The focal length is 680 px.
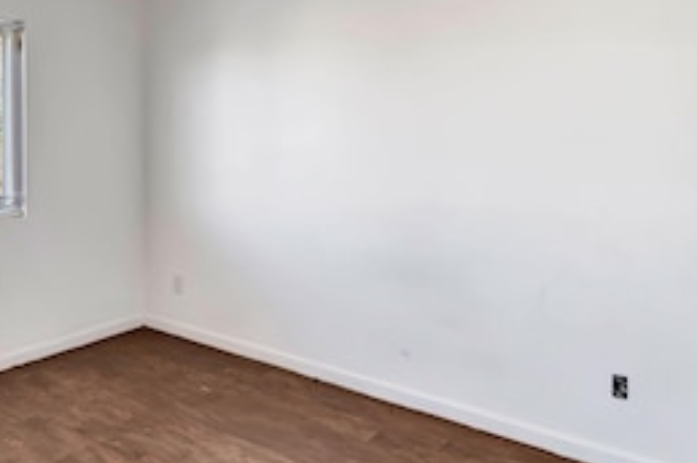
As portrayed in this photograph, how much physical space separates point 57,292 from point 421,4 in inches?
109

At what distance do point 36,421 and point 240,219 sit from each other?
65.1 inches

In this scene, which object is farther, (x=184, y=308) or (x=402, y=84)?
(x=184, y=308)

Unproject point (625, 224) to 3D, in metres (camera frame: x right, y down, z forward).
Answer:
(1.07, -0.06, 3.11)

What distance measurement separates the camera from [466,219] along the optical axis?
11.3 ft

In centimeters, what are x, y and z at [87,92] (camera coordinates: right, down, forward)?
(-173, -91, 415)

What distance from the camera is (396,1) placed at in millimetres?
3499

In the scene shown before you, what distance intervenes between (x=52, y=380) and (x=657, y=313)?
9.69 ft

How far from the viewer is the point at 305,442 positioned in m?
3.29

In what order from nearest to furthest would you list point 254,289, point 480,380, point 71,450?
point 71,450 < point 480,380 < point 254,289

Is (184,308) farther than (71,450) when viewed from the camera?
Yes

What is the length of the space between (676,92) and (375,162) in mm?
1357

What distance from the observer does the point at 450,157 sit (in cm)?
346

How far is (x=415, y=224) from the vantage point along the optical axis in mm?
3610

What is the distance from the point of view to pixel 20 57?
3727mm

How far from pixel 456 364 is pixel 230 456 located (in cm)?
118

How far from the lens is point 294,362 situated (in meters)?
4.14

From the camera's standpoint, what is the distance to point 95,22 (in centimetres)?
413

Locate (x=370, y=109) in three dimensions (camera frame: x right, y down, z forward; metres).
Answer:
(0.08, -0.67, 3.66)

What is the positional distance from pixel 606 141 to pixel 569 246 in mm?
473

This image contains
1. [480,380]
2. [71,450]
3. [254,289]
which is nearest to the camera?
[71,450]

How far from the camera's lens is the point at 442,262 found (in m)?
3.55

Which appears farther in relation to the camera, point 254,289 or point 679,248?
point 254,289
